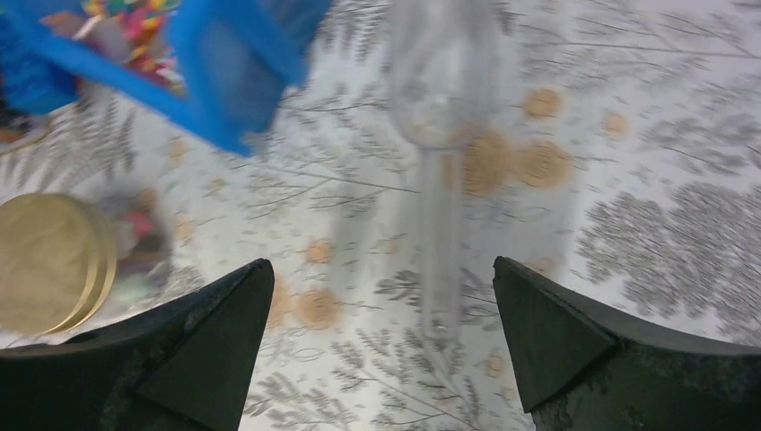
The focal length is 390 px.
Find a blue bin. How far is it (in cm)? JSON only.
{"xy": [239, 40], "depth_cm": 19.5}
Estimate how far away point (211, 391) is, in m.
0.098
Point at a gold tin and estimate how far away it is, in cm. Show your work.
Location: (56, 233)
Opposite edges: (57, 195), (57, 331)
Size in pixels = 331 − 195 = 136 px
Real size ≈ 7.8 cm
Distance from the camera = focal length × real size / size in pixels = 390 × 7.8 / 136 = 22.4 cm
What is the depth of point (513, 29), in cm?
25.0
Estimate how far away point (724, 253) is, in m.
0.225
